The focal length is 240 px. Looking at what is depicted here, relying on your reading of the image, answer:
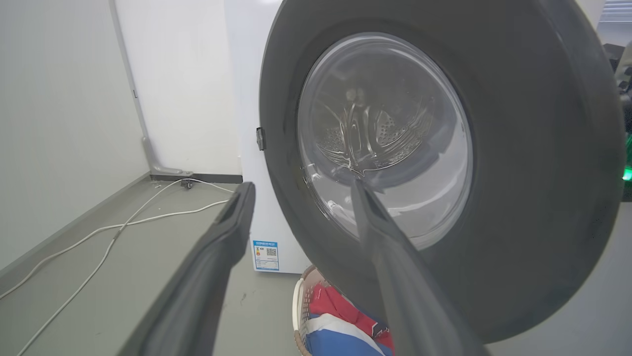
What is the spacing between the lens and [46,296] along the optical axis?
2.202 feet

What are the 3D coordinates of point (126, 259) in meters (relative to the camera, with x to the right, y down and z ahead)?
(-0.645, 0.301, 0.816)

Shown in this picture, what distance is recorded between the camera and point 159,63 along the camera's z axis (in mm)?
1044

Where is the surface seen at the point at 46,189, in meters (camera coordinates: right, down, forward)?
(-0.889, 0.057, 0.762)

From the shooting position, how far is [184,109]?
44.95 inches

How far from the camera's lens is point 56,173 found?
79.0cm

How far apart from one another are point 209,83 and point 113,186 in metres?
0.61

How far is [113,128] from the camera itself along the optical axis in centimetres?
101.1

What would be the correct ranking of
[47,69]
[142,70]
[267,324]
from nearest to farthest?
[267,324]
[47,69]
[142,70]

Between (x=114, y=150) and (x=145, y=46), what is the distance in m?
0.47

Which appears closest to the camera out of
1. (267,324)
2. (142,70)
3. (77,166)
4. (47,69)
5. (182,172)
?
(267,324)

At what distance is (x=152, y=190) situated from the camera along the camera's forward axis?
4.060ft

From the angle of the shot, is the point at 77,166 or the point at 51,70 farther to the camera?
the point at 77,166

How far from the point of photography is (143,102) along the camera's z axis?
1137mm

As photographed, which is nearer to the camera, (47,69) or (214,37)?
(47,69)

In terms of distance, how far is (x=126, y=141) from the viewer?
1.09m

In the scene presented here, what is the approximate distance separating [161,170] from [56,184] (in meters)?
0.49

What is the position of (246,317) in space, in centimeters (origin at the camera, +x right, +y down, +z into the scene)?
(-17.7, 38.2, 63.3)

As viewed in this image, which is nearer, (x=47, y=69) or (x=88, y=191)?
(x=47, y=69)

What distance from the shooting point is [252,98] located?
1.619 ft

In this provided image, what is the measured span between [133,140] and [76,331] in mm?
817

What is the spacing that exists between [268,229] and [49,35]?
3.071 feet
